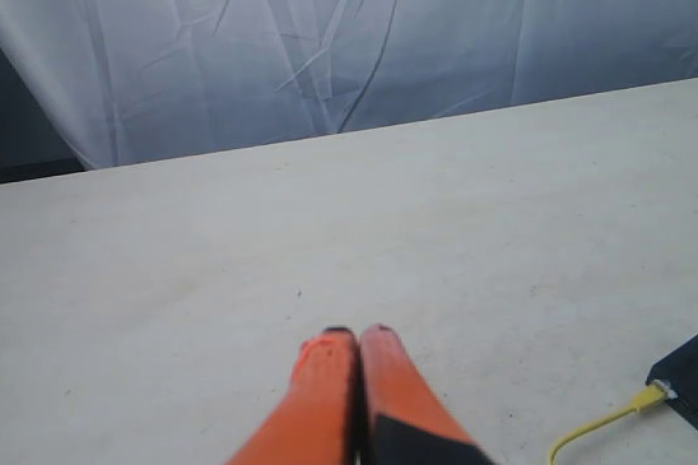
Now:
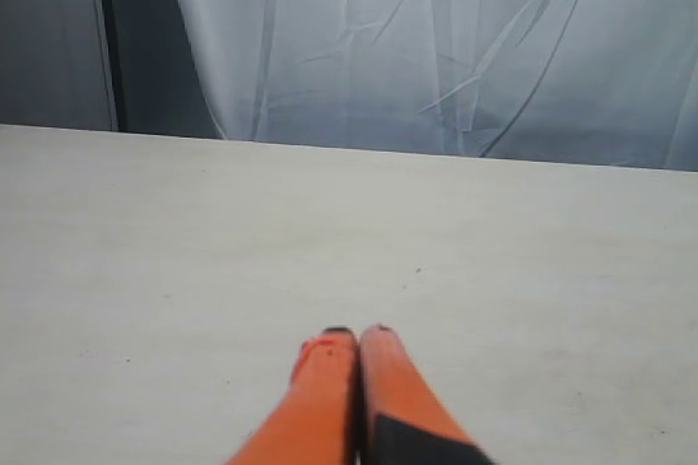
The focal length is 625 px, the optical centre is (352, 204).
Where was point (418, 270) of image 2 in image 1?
[299, 293]
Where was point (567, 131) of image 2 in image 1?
[421, 80]
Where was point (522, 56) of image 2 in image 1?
[364, 21]
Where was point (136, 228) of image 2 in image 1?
[19, 314]
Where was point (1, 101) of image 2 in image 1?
out of view
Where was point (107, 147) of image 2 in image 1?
out of view
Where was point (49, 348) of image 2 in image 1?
out of view
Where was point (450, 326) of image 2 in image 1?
hidden
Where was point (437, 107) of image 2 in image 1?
[294, 82]
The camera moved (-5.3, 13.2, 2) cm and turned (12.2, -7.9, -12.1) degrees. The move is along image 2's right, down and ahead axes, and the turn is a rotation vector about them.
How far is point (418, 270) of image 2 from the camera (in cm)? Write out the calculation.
Match in image 1: (299, 293)
Lens distortion: small
With the camera's turn undone = (299, 293) rotated by (-12.2, 7.9, 12.1) degrees = (352, 429)
Parallax in y = 429 − 270 = 159 px
Pixels from centre = 429 − 204 = 225 px
Depth = (focal length × move down − pixels from centre × move ahead) ÷ parallax = (625 × 13.2 − 225 × 2) ÷ 159 = (8250 − 450) ÷ 159 = 7800 ÷ 159 = 49.1 cm
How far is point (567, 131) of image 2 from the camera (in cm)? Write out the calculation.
Match in image 1: (421, 80)
Lens distortion: small
With the camera's turn undone = (421, 80) rotated by (-12.2, 7.9, 12.1) degrees = (519, 239)
Parallax in y = 239 − 131 = 108 px
Pixels from centre = 239 − 204 = 35 px
Depth = (focal length × move down − pixels from centre × move ahead) ÷ parallax = (625 × 13.2 − 35 × 2) ÷ 108 = (8250 − 70) ÷ 108 = 8180 ÷ 108 = 75.7 cm
